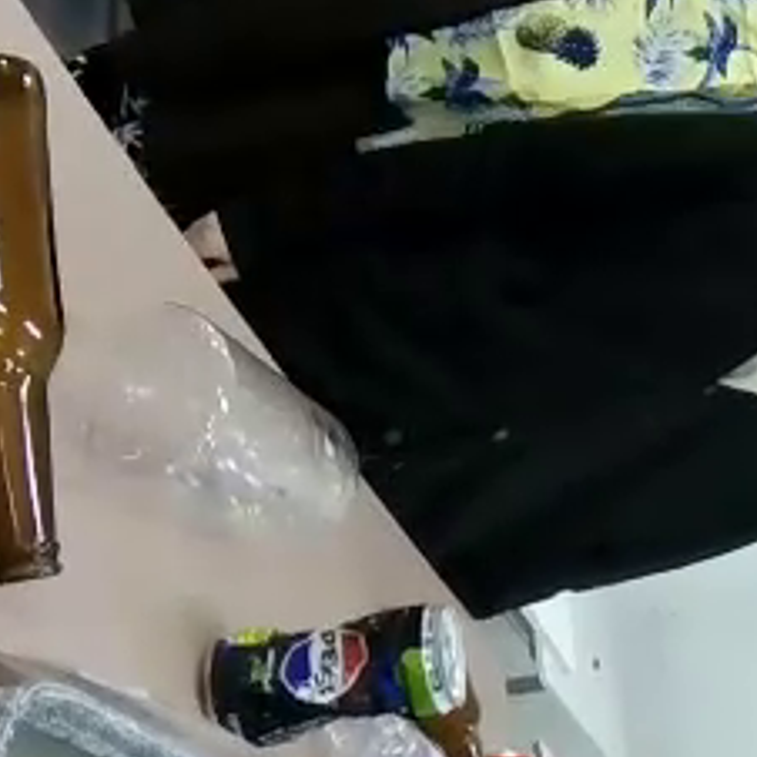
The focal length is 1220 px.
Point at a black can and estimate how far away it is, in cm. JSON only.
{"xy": [393, 661], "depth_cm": 58.9}
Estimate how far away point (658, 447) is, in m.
1.043
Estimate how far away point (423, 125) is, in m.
1.242
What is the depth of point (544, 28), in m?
1.213
